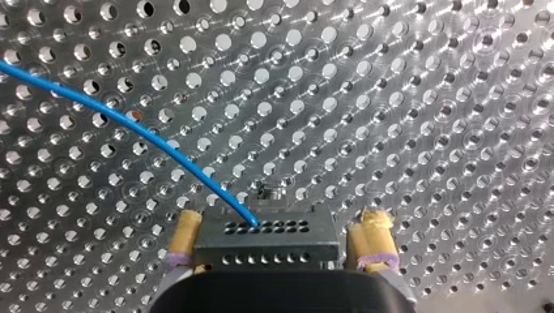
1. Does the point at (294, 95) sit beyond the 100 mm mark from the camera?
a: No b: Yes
b
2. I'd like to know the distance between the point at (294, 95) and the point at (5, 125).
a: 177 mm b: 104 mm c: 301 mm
a
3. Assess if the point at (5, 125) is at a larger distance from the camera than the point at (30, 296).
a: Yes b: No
b
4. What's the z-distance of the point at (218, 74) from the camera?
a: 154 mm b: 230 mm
b
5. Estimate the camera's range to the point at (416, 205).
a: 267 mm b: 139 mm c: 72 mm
a
